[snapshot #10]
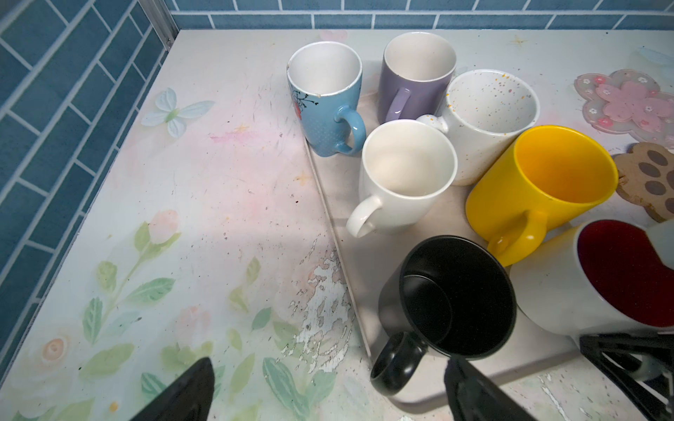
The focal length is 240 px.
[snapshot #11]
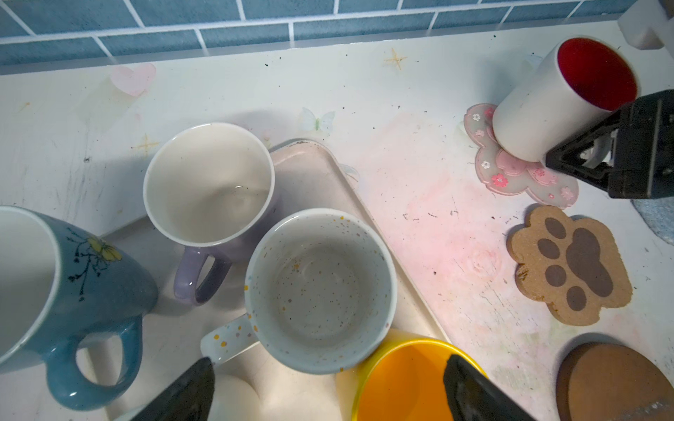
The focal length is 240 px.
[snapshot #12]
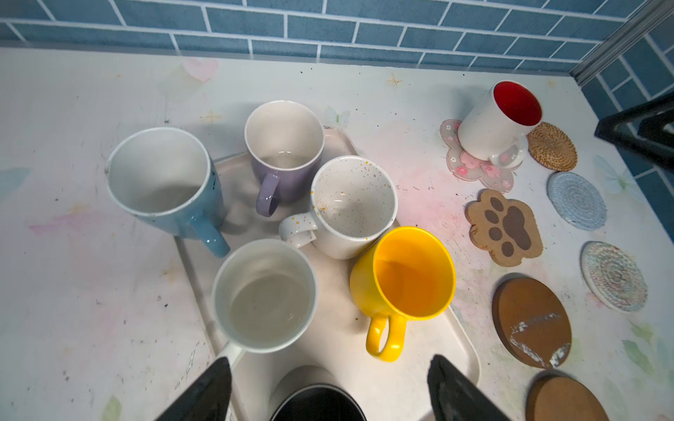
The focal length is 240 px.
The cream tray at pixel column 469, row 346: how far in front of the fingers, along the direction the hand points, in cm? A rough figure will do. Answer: Approx. 14 cm.
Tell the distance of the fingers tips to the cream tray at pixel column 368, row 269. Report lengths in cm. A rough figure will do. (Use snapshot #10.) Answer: Approx. 19 cm.
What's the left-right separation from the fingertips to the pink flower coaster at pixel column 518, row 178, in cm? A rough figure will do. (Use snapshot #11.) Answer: Right 22 cm.
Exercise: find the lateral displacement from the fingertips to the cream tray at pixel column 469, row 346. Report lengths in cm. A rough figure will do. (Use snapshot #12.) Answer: Right 18 cm.
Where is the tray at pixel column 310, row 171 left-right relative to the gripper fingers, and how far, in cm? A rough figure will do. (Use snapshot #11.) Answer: Left 2 cm.
